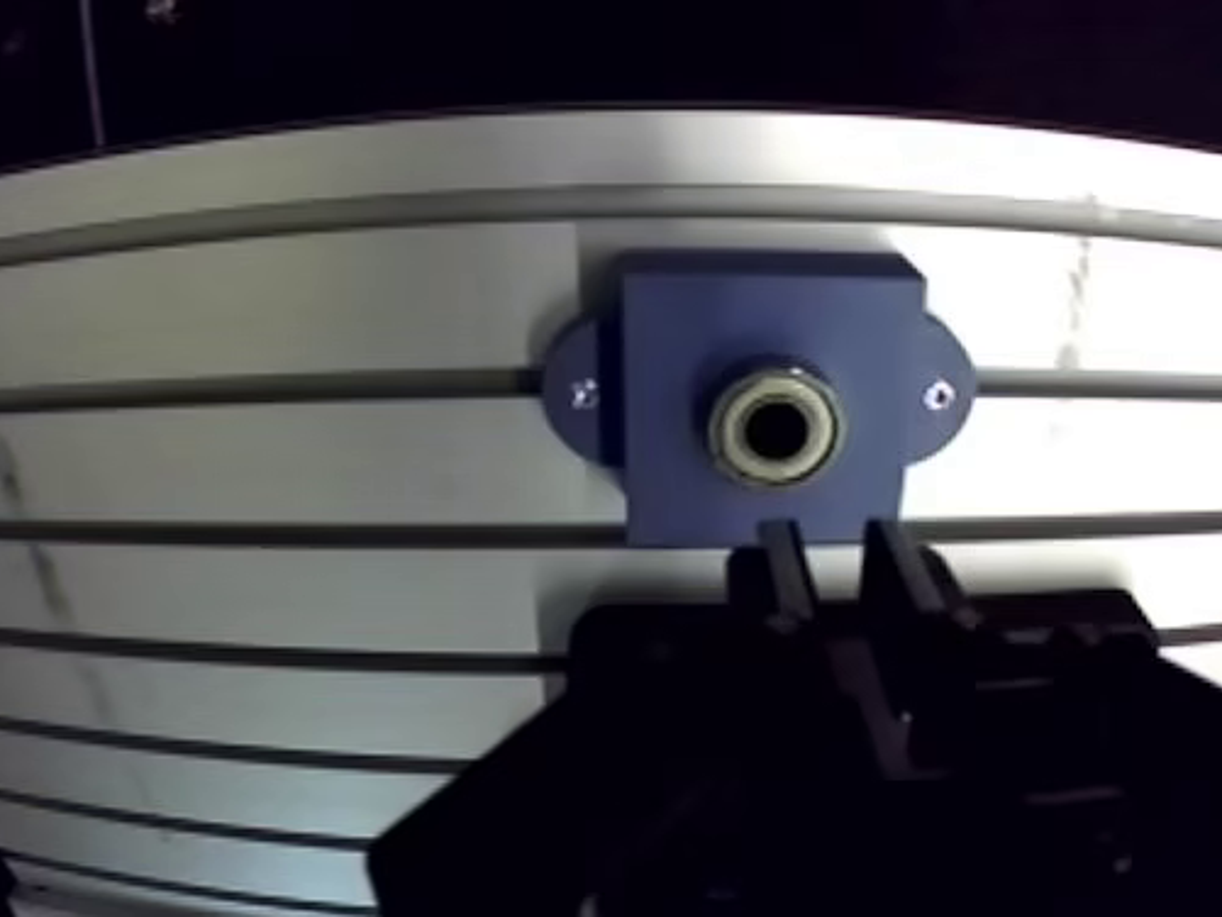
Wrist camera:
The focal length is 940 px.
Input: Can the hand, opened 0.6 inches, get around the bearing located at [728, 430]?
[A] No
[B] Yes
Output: A
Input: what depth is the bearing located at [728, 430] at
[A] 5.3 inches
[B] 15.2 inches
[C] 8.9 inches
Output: C
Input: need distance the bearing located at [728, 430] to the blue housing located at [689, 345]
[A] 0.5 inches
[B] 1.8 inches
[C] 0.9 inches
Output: C
